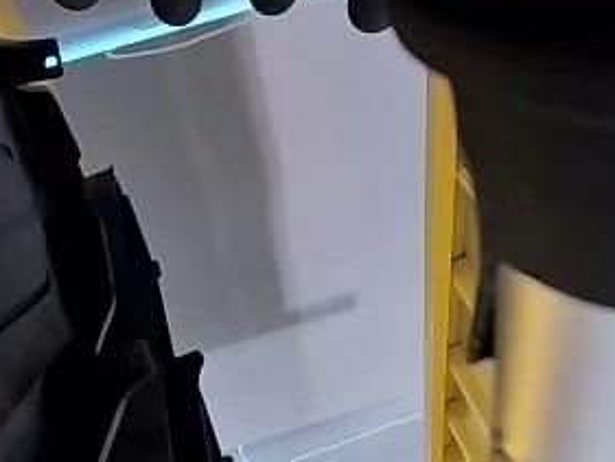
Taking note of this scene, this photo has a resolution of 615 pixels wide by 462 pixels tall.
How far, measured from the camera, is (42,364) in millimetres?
204

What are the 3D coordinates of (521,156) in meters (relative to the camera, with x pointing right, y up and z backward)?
(0.019, 0.007, -0.065)

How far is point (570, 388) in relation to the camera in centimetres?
7.8

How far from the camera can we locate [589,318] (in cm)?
7.2

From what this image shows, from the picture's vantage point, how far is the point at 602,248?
0.217 ft

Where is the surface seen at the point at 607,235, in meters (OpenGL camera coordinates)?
(0.026, 0.000, -0.065)

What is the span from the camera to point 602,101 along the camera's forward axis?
0.057m

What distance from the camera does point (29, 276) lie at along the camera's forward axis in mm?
216

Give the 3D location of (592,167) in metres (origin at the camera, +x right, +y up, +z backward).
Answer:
(0.023, 0.006, -0.062)

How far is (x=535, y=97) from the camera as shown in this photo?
6.0 centimetres

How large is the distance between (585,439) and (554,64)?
4.4 centimetres

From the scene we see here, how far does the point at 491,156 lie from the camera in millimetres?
68

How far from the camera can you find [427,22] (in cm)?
6.4
